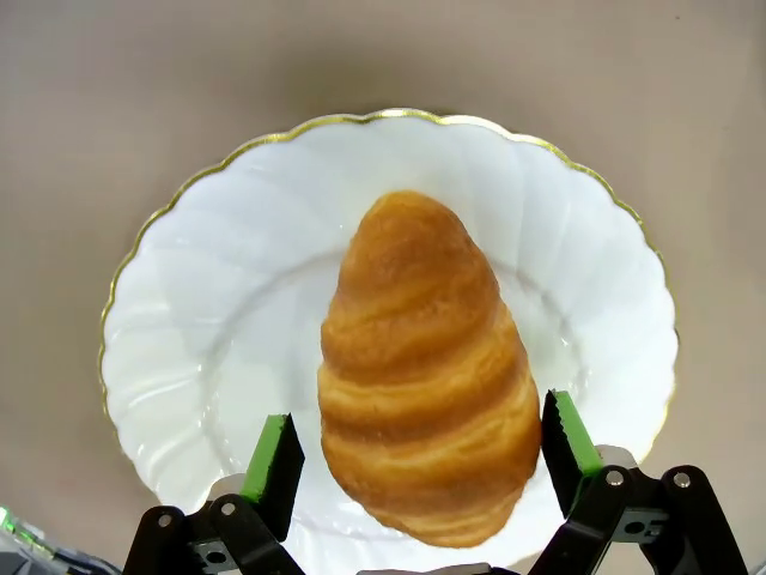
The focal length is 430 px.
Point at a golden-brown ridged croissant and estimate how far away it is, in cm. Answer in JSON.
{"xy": [429, 406], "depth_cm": 10.5}
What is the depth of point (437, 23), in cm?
10.5
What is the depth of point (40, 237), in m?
0.123
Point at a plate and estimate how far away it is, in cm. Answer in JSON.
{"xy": [224, 284], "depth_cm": 12.5}
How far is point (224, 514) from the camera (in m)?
0.086
